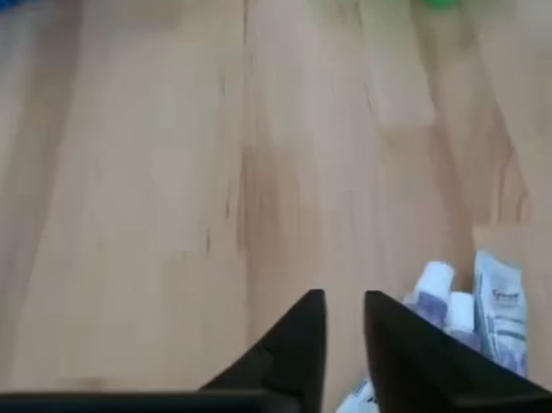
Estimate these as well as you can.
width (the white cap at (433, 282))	0.016 m
